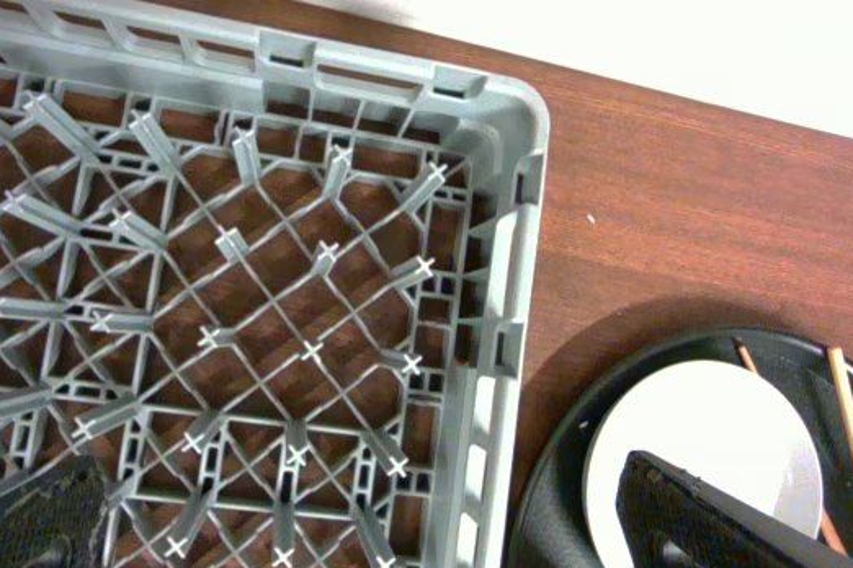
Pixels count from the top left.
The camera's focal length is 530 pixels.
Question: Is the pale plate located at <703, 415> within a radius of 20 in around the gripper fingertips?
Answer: Yep

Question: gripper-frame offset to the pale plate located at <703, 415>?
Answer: 9.9 in to the right / 7.1 in down / 9.6 in forward

